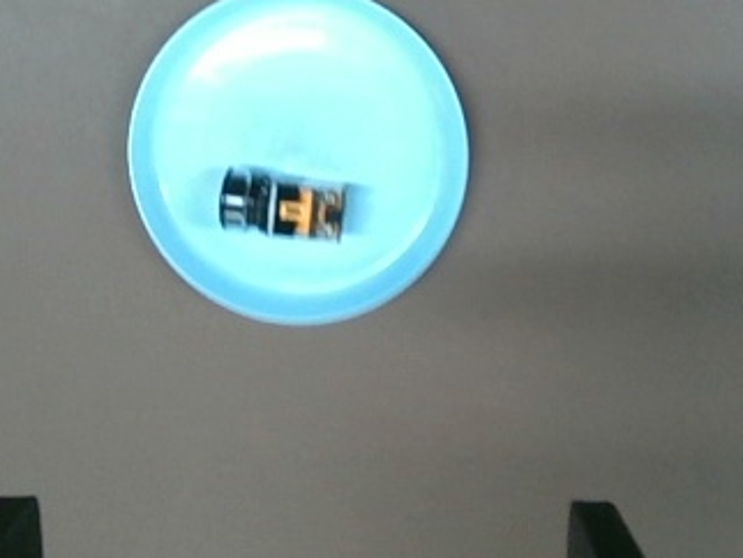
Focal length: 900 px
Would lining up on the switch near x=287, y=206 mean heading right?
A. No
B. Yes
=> A.
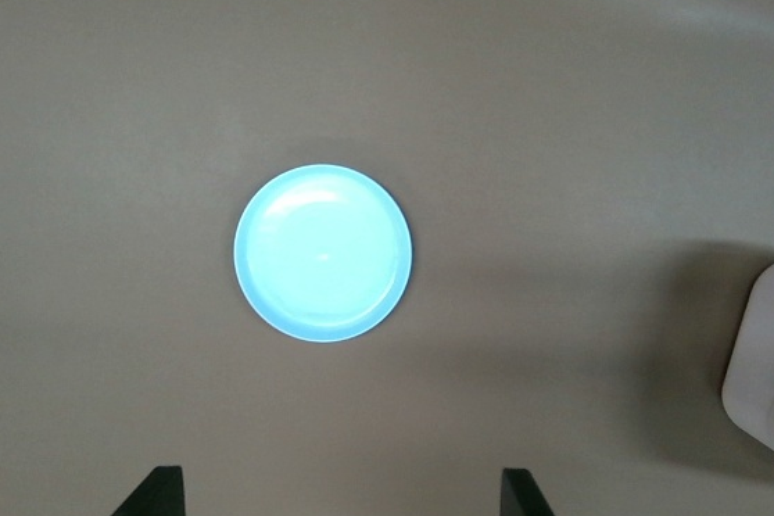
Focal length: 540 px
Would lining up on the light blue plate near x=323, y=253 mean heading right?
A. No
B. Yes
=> A.
